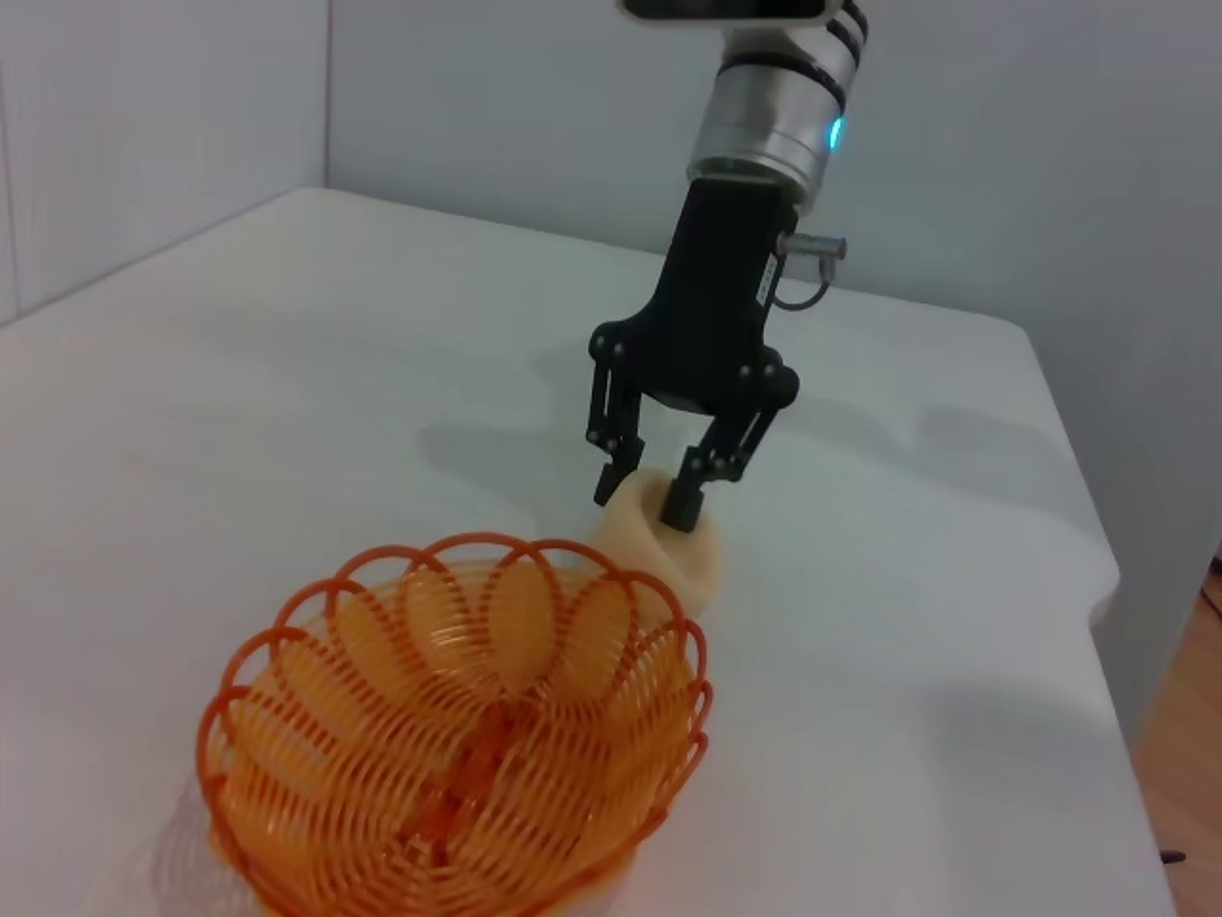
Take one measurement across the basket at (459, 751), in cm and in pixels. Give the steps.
True size ≈ 13.8 cm
Edges: (201, 725), (703, 725)
Apparent size = 703 - 201 = 502 px
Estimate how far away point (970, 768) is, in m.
0.42
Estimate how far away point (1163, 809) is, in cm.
146.1
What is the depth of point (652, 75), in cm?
85.9
